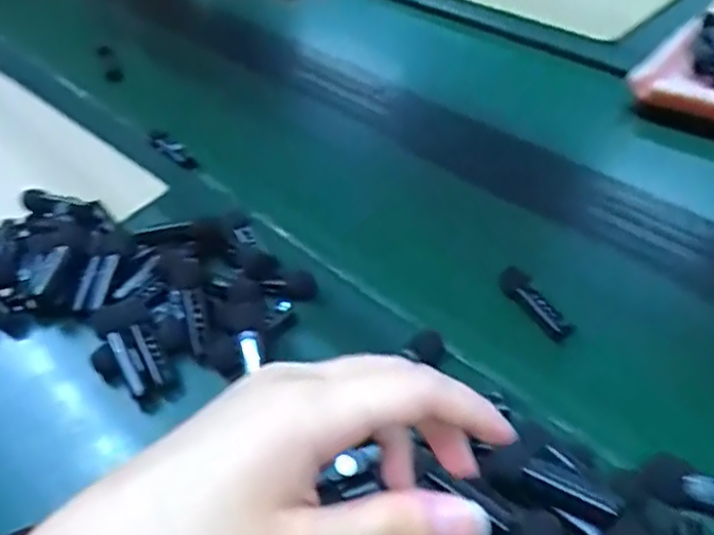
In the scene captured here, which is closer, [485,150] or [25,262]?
[25,262]

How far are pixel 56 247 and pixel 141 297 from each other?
3.13 inches

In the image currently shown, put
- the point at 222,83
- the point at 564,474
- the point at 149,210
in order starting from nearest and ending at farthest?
the point at 564,474
the point at 149,210
the point at 222,83

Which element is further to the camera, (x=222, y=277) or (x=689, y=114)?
(x=689, y=114)

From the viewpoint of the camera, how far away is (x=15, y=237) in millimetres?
505

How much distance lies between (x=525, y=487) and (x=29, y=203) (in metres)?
0.437

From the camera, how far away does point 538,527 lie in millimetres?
311

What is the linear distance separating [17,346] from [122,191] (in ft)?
0.612

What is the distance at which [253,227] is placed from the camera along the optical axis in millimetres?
504

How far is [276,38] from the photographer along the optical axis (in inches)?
45.29

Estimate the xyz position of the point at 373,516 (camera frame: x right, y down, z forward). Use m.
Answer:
(0.004, 0.065, 0.165)

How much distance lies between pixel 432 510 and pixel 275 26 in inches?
43.01

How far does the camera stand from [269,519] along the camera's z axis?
153 mm

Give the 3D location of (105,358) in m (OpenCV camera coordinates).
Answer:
(-0.168, 0.061, 0.422)

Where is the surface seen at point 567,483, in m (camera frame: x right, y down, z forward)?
(0.102, 0.105, 0.307)

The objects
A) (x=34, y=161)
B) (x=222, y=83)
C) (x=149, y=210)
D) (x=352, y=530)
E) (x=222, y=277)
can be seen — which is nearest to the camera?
(x=352, y=530)

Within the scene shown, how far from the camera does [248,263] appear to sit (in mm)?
467

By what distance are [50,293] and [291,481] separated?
367mm

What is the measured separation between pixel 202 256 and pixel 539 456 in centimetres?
27.5

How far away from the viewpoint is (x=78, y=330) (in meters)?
0.470

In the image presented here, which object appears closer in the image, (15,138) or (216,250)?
(216,250)

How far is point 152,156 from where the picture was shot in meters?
0.613

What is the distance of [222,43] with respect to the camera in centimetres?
131.2
